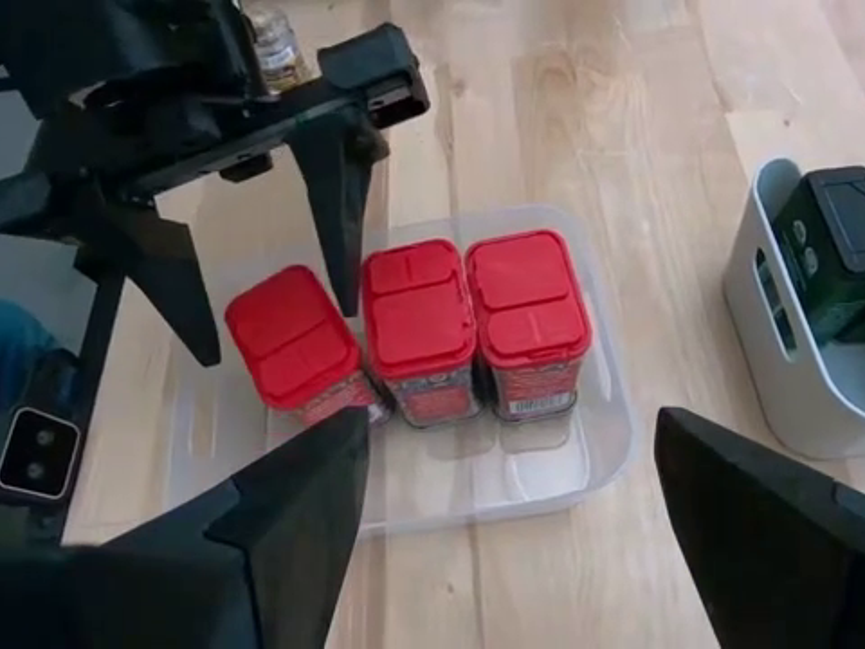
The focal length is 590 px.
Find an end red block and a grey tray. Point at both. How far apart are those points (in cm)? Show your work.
End red block: at (301, 343), depth ~ 25.8 cm
Grey tray: at (779, 386), depth ~ 28.1 cm
Offset across the image ~ 22.5 cm
Depth offset = 28.1 - 25.8 = 2.3 cm
Distance = sqrt(offset across the image**2 + depth offset**2) = sqrt(22.5**2 + 2.3**2) = 22.6 cm
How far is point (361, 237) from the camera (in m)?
0.243
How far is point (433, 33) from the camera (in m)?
0.475
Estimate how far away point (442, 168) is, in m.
0.409
